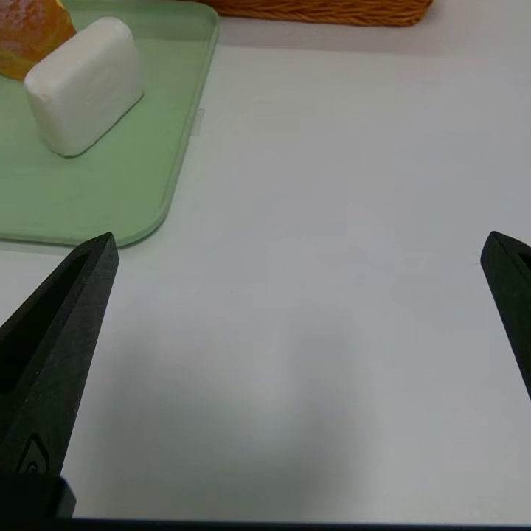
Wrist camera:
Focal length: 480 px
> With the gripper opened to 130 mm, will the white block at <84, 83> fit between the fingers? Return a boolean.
True
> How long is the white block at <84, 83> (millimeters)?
86 mm.
